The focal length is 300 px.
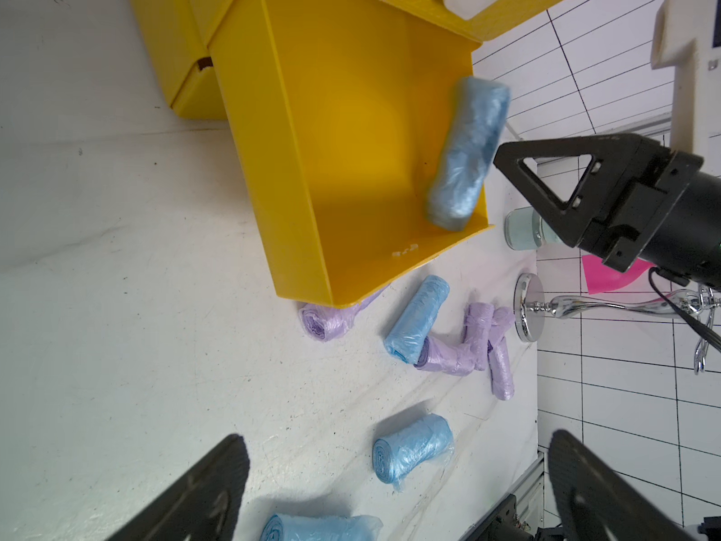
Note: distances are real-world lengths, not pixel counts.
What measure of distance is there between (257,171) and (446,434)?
352mm

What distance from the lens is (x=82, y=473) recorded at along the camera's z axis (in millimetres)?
188

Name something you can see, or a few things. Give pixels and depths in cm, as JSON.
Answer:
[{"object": "light blue crinkly plastic roll", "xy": [466, 153], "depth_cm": 23.1}]

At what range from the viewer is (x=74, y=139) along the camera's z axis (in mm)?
190

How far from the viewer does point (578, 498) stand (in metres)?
0.072

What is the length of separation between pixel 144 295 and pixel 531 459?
80.3 centimetres

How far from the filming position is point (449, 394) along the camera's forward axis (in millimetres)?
442

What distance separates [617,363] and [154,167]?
83.8 centimetres

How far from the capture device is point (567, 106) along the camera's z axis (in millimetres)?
590

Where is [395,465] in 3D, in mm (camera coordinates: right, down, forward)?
(39, 191, 316)

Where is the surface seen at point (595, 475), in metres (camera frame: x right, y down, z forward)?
(0.057, 0.047, 0.068)

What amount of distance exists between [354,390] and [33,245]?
0.843 feet

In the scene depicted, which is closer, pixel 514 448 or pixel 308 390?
pixel 308 390

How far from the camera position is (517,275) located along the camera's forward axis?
2.093 feet

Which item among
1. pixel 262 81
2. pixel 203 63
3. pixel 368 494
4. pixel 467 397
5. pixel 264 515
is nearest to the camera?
pixel 262 81

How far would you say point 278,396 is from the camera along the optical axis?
266 millimetres

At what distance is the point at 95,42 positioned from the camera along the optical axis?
0.648 ft

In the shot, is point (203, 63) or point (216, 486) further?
point (203, 63)
